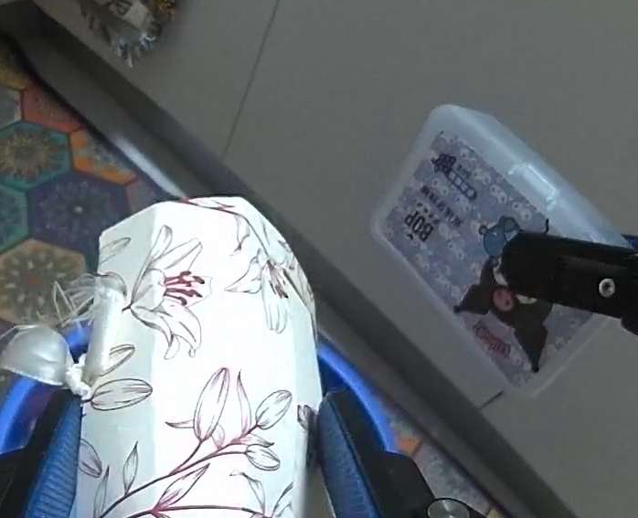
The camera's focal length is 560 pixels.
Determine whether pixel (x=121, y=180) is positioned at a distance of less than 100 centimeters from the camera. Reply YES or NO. YES
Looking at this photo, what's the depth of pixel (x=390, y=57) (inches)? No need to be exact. 19 inches
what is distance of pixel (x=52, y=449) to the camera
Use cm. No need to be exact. 8 centimeters
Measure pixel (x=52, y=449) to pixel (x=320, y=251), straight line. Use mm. 568 millimeters
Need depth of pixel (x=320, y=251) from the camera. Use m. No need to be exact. 0.65 meters
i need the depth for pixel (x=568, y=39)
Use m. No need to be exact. 0.38 meters
